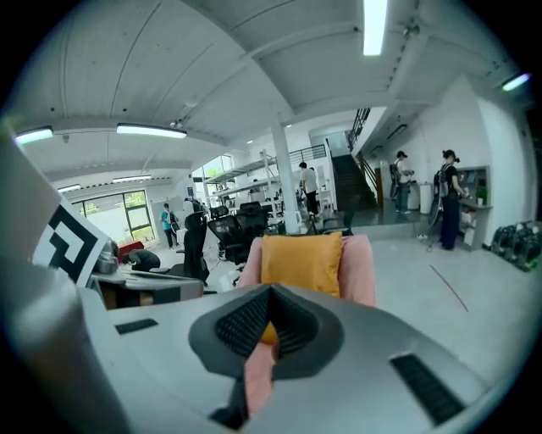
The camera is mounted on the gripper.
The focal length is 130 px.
[request] What distance is the spot at pixel (x=233, y=237) from the camera at?
[reply] about 1.97 meters
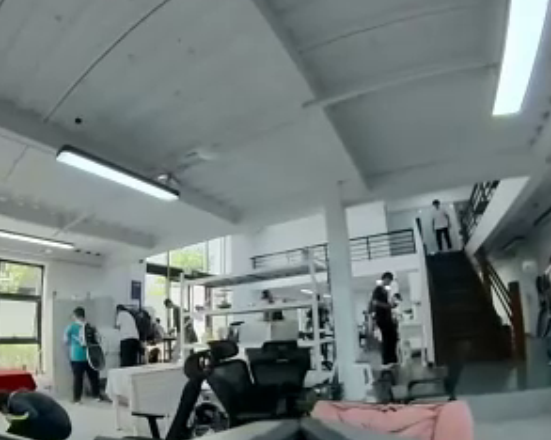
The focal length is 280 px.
[request] What distance is the spot at pixel (x=519, y=162) from the camera at?
[reply] about 2.73 meters
